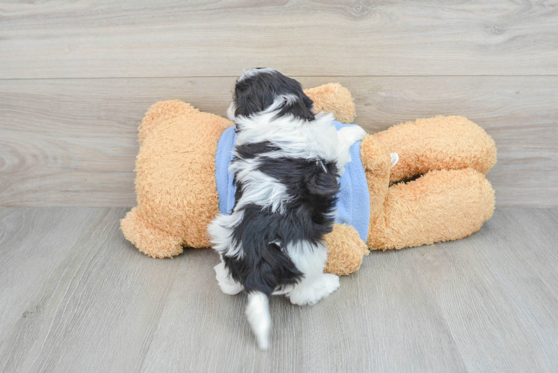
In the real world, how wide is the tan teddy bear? 22.7cm.
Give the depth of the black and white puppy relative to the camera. 55.8cm.
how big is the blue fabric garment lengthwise 18.4cm.
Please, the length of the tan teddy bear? 43.9cm.
